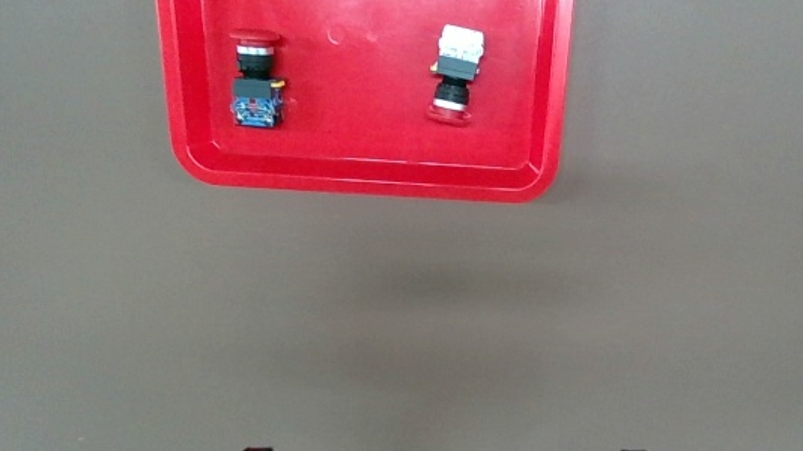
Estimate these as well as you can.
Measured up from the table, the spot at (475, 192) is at 2.6 centimetres.
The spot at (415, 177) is 1.7 centimetres above the table.
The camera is 52.9 centimetres above the table.
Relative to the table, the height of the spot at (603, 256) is 0.0 centimetres.
